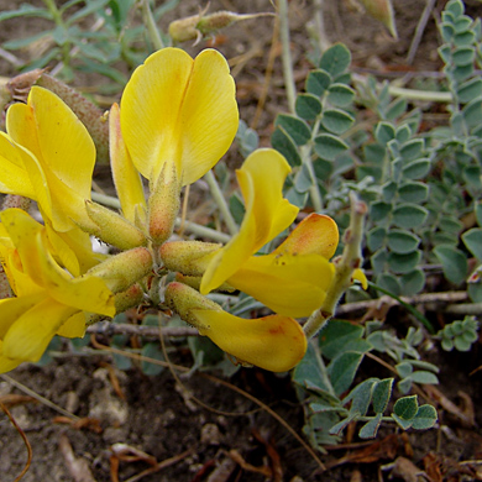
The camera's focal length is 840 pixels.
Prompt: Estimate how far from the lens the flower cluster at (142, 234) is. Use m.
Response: 0.124 m.

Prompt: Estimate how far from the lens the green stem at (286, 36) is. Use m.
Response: 0.168 m.

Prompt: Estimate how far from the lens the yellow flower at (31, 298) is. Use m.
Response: 0.108 m.

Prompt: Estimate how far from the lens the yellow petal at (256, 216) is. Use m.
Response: 0.103 m.

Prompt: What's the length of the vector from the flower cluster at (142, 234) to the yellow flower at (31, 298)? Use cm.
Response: 2.3 cm.

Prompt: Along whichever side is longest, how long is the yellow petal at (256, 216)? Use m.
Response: 0.018 m.

